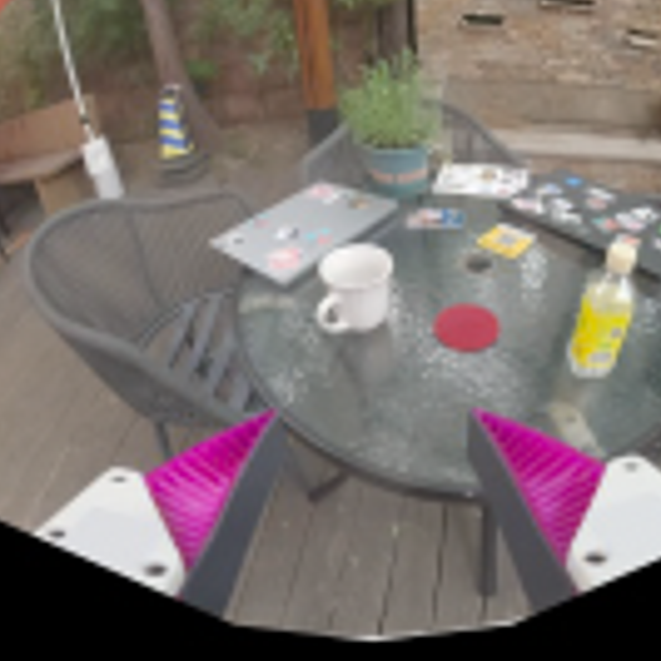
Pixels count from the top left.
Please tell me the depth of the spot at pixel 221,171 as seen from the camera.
3.19 metres
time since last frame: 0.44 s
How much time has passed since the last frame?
0.44 s have passed since the last frame.
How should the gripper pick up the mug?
Grip it gently by the handle or around the body and keep it upright in case there is liquid inside.
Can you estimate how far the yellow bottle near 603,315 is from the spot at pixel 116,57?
4.47 metres
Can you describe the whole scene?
A gripper with two magenta-lined fingers reaches toward a round glass patio table on a wooden deck. On the table are a white mug, a red disc, a bottle with a yellow label, a potted plant and what look like sticker-covered laptops. Grey chairs stand around it, with trees and a wall behind.
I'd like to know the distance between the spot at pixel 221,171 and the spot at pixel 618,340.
3.27 metres
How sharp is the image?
It is rather blurry and low in resolution, so fine details such as small print can't be read.
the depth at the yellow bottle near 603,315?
0.40 metres
